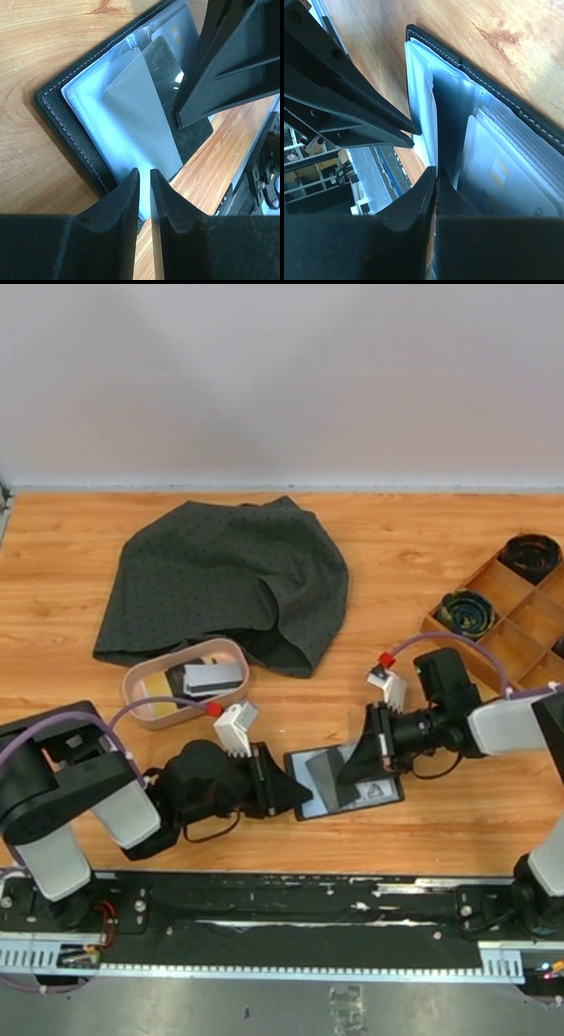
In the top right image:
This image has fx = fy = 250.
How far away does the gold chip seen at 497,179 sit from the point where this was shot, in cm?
The depth is 9.8cm.

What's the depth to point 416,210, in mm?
Roughly 82mm from the viewpoint.

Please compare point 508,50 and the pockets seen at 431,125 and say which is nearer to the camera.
Looks like point 508,50.

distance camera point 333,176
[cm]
Looks like 474.5cm.

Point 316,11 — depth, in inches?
Roughly 20.9in.

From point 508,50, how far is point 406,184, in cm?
Roughly 23.2cm in a straight line.

